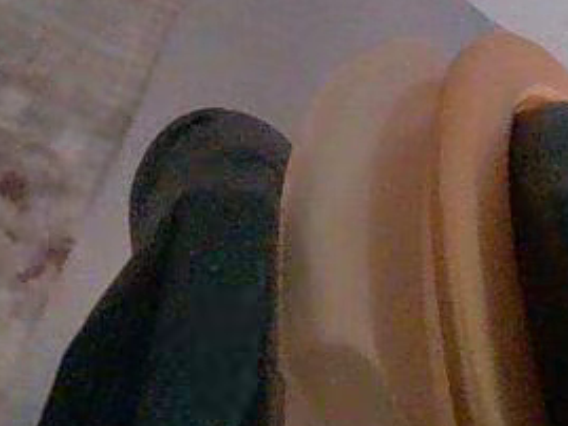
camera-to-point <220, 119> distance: 9 cm
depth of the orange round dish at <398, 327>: 7 cm
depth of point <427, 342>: 7 cm
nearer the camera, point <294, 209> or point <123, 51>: point <294, 209>
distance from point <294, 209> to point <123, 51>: 60 cm
